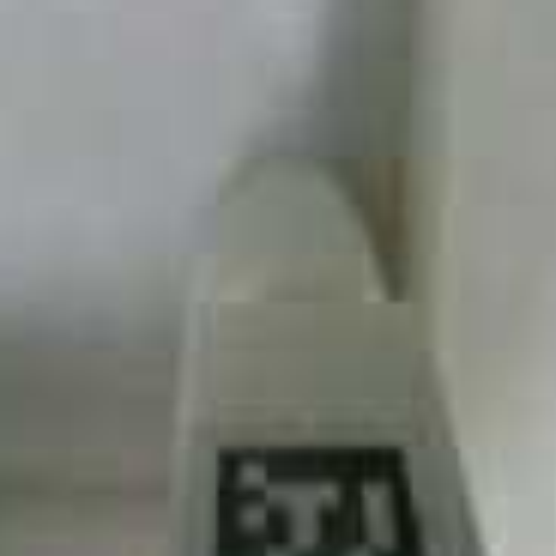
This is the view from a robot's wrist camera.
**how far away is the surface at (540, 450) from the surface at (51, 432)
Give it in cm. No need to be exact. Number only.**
8

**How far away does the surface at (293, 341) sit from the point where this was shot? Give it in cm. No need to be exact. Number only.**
12

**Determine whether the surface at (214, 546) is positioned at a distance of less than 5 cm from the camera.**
no

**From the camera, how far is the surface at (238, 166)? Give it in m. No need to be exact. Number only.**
0.15

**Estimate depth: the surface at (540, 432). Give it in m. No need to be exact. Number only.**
0.14

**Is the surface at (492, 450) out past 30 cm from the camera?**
no

